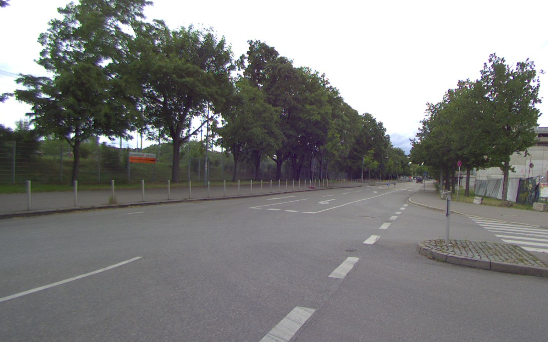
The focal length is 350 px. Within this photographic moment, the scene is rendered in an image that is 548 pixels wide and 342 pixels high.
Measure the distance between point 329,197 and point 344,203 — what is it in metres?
4.10

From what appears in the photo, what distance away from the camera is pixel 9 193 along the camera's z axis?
1605cm

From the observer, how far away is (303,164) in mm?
68491

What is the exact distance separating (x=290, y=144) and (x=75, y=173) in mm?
30261

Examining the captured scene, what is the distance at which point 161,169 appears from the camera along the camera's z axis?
31.8m

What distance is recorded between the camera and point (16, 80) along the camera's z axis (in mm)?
21407

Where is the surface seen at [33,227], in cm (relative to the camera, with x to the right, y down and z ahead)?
(-598, 138, 925)

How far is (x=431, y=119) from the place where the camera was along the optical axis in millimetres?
39072

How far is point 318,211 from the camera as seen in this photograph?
47.7 ft

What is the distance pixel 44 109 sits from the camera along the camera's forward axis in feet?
65.7

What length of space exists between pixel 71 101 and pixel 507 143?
27.2 m

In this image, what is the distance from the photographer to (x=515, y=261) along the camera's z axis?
5.89 m

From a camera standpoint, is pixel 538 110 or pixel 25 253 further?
pixel 538 110

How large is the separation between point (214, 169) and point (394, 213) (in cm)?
2758

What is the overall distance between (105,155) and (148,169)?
153 inches

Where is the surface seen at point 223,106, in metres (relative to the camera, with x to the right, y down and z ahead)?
(-4.44, -5.48, 31.85)

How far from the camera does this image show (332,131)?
146 feet

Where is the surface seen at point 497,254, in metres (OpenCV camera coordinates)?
(4.36, 1.56, 6.40)

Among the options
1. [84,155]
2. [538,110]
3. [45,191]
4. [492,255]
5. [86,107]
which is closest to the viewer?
[492,255]

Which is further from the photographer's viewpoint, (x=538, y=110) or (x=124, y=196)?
(x=538, y=110)

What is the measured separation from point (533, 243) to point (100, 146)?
27.2 m

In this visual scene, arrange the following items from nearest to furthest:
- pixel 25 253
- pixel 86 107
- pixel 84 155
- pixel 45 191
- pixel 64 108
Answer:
pixel 25 253, pixel 45 191, pixel 64 108, pixel 86 107, pixel 84 155

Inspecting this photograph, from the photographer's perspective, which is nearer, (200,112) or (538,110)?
(538,110)
